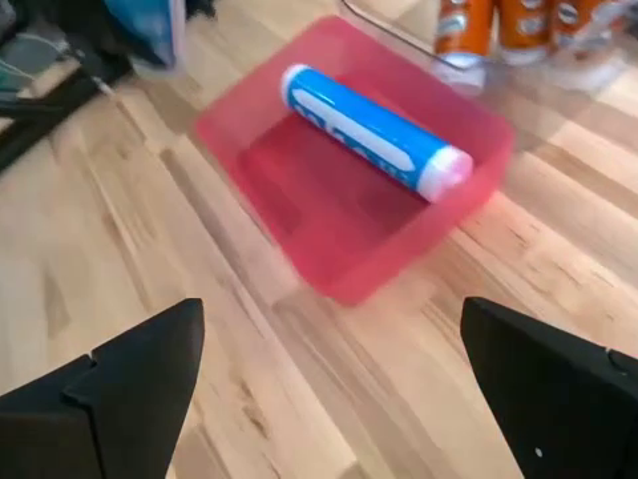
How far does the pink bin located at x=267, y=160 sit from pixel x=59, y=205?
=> Approximately 311 mm.
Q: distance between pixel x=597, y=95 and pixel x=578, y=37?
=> Roughly 62 mm.
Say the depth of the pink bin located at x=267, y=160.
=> 474 mm.
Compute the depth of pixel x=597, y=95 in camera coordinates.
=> It's 379 mm away.
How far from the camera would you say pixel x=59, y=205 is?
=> Maybe 566 mm.
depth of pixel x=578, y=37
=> Depth: 341 mm.
